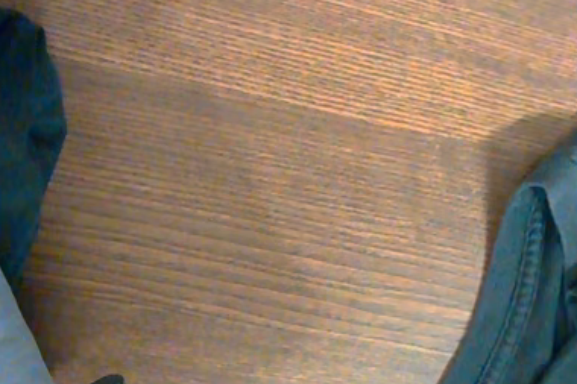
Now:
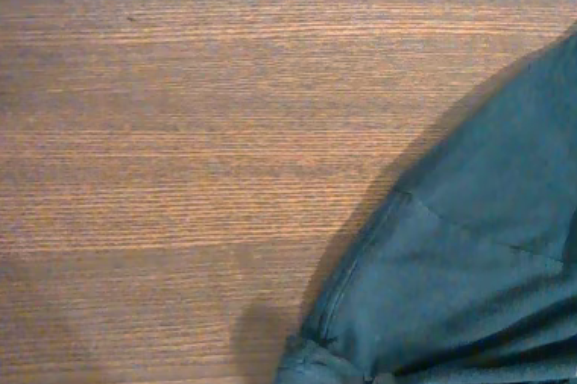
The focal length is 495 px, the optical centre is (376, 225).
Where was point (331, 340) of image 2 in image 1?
moved
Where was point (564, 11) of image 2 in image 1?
out of view
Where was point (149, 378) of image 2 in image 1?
[323, 258]
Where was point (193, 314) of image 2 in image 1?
[382, 202]
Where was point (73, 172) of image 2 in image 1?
[286, 9]
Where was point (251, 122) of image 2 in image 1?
[488, 4]
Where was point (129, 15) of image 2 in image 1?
out of view
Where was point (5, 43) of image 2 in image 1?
out of view
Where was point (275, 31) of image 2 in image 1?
out of view
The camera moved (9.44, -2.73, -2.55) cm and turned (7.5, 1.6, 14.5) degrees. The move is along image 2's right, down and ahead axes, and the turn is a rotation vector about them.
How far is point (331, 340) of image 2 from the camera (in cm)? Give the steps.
Same point in image 1: it moved, so can't triangulate
Estimated depth ≈ 25.9 cm
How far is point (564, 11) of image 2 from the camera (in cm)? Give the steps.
Same point in image 1: out of view, so can't triangulate
Estimated depth ≈ 32.0 cm
